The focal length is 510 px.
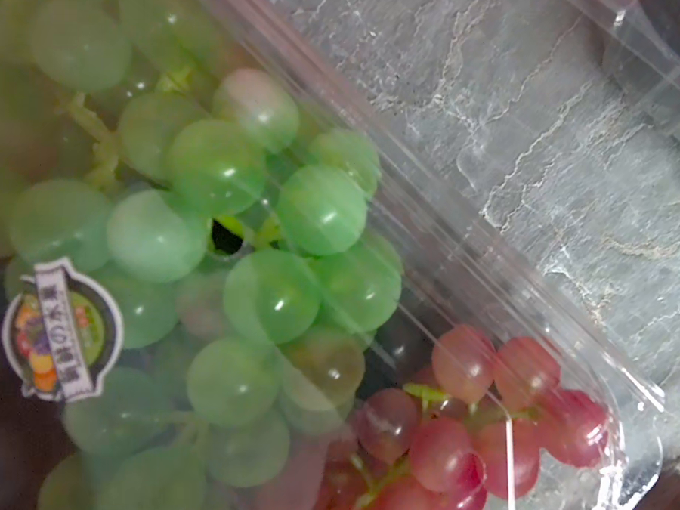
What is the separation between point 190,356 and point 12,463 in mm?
46

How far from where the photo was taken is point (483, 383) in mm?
132

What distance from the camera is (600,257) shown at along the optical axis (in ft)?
0.568

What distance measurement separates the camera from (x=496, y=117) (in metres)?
0.186

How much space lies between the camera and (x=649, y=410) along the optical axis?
0.540 ft

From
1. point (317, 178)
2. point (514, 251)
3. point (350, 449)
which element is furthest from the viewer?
point (514, 251)

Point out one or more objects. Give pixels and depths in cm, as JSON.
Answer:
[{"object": "grape box", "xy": [202, 267], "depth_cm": 12.0}]

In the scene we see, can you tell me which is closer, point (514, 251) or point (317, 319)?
point (317, 319)

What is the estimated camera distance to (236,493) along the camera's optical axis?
131 mm

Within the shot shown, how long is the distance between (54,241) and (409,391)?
85 mm

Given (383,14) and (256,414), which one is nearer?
(256,414)

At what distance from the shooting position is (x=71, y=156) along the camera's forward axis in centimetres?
13.6

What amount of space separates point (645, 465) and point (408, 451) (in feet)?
0.323

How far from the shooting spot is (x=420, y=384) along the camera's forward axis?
14.2 cm

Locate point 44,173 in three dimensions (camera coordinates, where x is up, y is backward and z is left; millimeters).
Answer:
(16, -134, 61)

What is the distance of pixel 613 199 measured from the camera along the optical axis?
0.569 ft

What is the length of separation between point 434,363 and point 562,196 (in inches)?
3.30

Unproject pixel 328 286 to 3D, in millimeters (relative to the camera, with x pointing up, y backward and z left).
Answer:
(-7, -115, 1)
